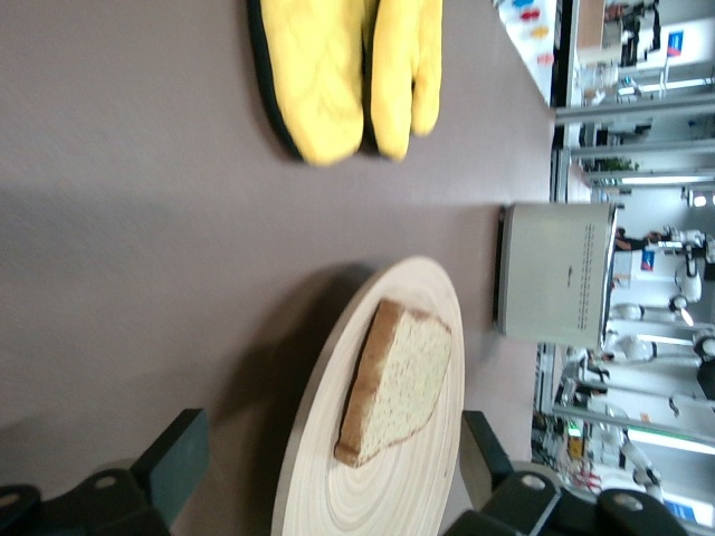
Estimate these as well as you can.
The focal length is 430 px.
1. depth from camera for the plate near x=380, y=504
356 millimetres
2. How far does the camera sit from point x=628, y=104?
1199 millimetres
3. Please tell me the depth of point x=164, y=48 as seen from the camera.
182 millimetres
4. Is point x=297, y=466 nearer than 88 millimetres to the camera or not?
No
5. What is the depth value of point x=556, y=283?
721 millimetres
